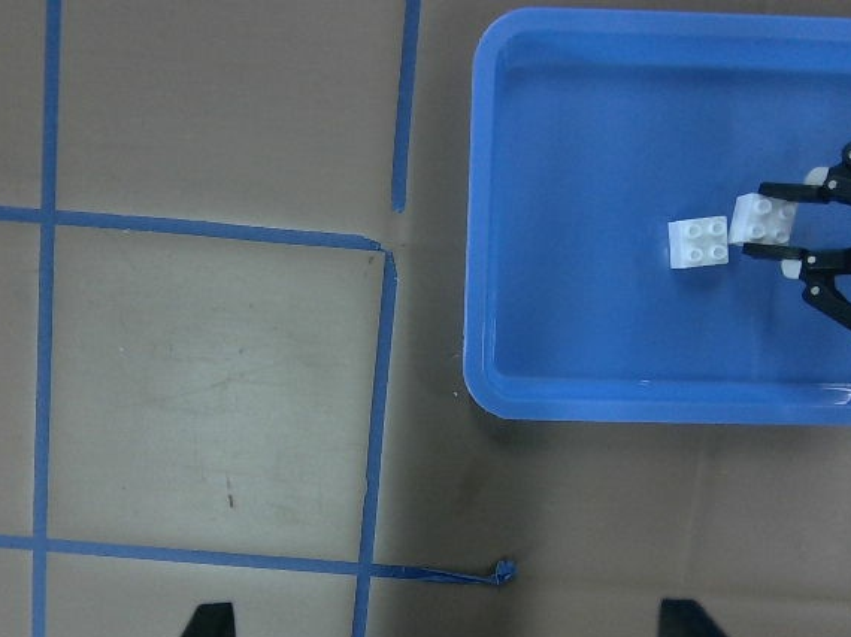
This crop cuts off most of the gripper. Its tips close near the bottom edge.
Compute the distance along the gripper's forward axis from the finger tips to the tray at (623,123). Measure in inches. ~13 inches.
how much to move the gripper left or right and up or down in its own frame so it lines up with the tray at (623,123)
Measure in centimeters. Right by 14 centimeters, up by 18 centimeters.
